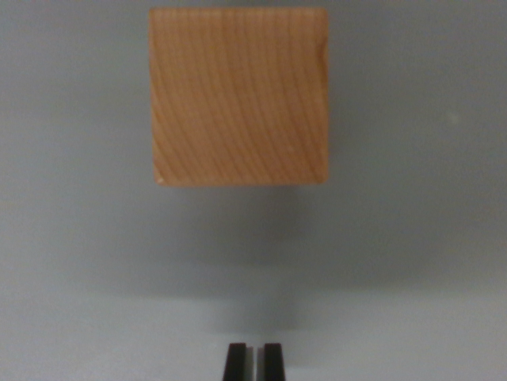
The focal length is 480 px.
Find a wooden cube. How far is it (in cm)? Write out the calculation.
Position in the image: (238, 75)
Edges: (152, 97), (327, 95)
Size in pixels = √((327 − 152)² + (97 − 95)²) = 175 px
True size ≈ 4.3 cm
Depth = focal length × true size ÷ size in pixels = 480 × 4.3 ÷ 175 = 11.8 cm
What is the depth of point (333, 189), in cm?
16.5
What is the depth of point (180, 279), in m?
0.163
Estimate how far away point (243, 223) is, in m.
0.163
